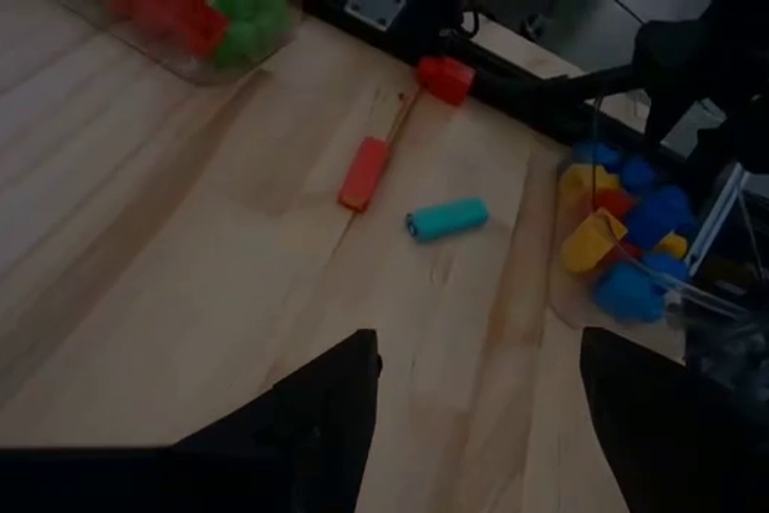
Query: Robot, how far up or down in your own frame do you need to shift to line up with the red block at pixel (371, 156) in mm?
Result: 5 millimetres up
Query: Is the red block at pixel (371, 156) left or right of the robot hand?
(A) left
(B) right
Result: (A)
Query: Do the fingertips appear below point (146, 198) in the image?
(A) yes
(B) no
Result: (A)
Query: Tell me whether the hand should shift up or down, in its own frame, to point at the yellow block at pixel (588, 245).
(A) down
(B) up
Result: (A)
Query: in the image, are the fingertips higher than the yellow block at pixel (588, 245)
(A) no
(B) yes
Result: (A)
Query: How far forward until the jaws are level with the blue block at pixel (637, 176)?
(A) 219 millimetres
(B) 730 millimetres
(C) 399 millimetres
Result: (C)
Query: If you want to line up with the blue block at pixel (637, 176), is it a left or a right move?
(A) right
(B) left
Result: (A)
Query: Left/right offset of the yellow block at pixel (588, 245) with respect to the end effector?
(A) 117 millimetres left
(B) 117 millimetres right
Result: (B)
